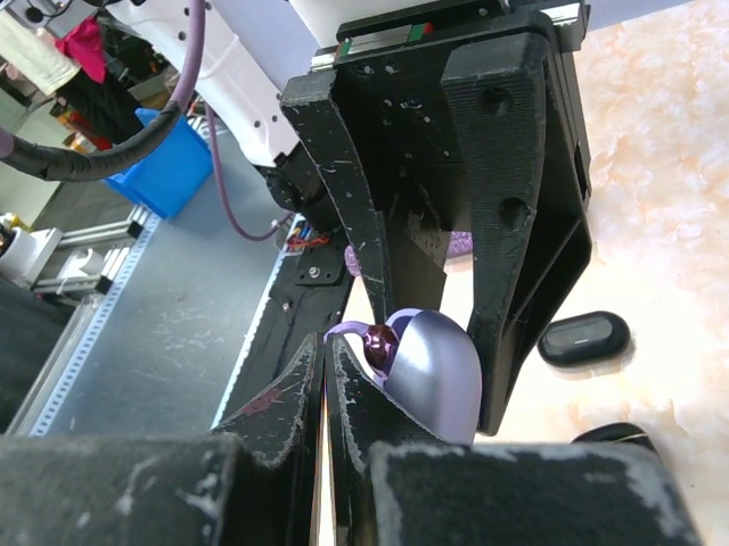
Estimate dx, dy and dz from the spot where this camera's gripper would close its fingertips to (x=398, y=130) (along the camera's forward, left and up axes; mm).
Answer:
(10, -22, 67)

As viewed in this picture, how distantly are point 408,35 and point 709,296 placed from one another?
0.357m

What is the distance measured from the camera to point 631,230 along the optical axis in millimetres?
436

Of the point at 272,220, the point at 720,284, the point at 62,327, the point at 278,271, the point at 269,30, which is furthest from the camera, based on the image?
the point at 62,327

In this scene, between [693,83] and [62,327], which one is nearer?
[693,83]

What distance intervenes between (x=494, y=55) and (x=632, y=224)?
382 mm

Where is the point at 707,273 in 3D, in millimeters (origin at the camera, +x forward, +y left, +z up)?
(387, -263, 0)

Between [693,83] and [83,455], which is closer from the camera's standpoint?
[83,455]

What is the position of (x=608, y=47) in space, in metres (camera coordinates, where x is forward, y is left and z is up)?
(0.567, -0.275, 0.255)

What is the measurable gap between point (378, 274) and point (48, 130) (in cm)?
544.6

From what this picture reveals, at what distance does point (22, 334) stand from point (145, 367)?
357mm

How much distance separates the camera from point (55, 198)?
3812 millimetres

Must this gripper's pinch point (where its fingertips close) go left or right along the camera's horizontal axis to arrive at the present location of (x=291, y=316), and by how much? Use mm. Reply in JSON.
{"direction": "left", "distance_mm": 76}

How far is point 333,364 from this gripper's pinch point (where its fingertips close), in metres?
0.036

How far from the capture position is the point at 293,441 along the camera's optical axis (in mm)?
71

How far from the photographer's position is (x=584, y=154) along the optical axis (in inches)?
6.61

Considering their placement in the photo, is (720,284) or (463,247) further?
(463,247)

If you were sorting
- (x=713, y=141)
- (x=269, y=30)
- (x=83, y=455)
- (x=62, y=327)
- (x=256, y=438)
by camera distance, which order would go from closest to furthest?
(x=83, y=455) → (x=256, y=438) → (x=713, y=141) → (x=269, y=30) → (x=62, y=327)

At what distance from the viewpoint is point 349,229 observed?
0.170 m

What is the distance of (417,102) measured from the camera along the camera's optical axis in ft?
0.477

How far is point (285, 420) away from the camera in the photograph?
0.267 ft

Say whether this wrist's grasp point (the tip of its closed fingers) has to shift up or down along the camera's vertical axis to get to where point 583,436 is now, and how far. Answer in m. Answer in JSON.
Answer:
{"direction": "down", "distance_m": 0.094}

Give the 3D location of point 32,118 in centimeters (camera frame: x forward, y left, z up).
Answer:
(491.7, 345.4, 160.7)

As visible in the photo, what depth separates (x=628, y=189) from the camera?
459 mm

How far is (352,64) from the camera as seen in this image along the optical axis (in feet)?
0.452

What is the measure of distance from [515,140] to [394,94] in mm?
41
